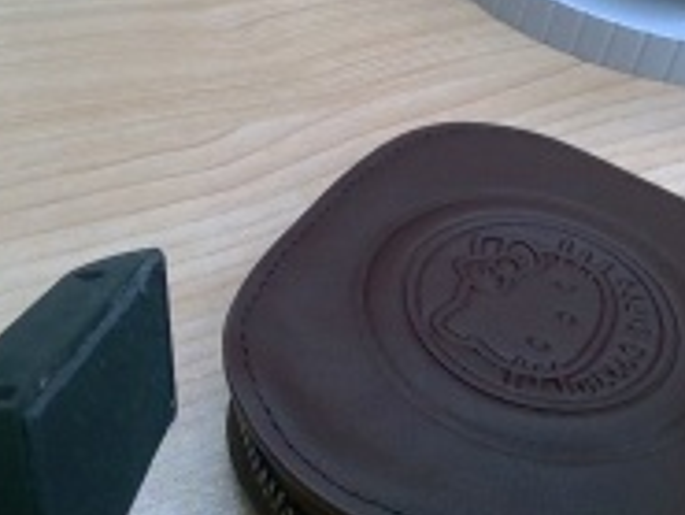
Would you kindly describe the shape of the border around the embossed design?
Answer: A round ring
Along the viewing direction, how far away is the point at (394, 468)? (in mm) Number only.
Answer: 118
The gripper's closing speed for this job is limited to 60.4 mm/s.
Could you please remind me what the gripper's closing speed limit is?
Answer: The gripper's closing speed is limited to 60.4 mm/s.
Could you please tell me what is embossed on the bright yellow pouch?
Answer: The pouch is dark brown; a cartoon cat face.
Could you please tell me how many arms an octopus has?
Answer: An octopus has eight arms.
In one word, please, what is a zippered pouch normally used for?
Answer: Storage
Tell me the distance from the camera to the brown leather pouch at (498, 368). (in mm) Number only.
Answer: 132
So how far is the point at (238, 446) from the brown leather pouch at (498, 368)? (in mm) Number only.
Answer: 48
